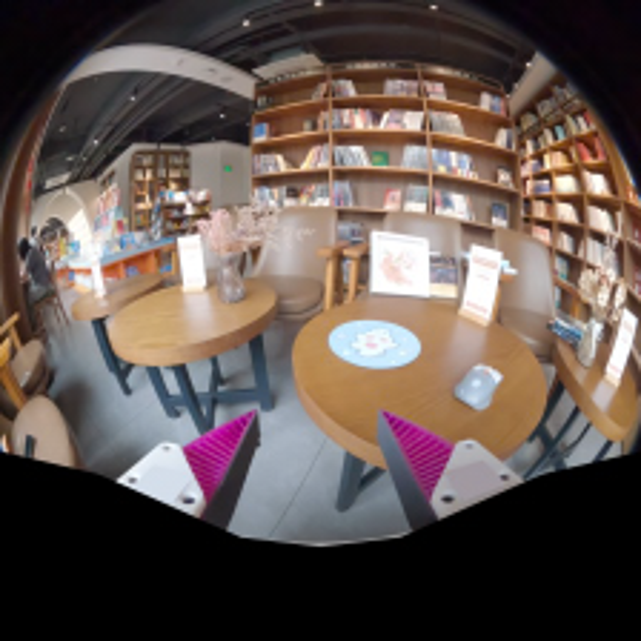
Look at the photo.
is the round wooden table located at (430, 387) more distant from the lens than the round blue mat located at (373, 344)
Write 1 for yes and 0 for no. 0
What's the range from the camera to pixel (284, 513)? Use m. About 0.61 metres.
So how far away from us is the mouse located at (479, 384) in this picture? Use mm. About 340 millimetres.
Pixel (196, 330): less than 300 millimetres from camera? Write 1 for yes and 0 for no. 0
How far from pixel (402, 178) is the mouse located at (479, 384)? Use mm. About 2230 millimetres.
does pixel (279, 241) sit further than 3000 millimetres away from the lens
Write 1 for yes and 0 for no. 0
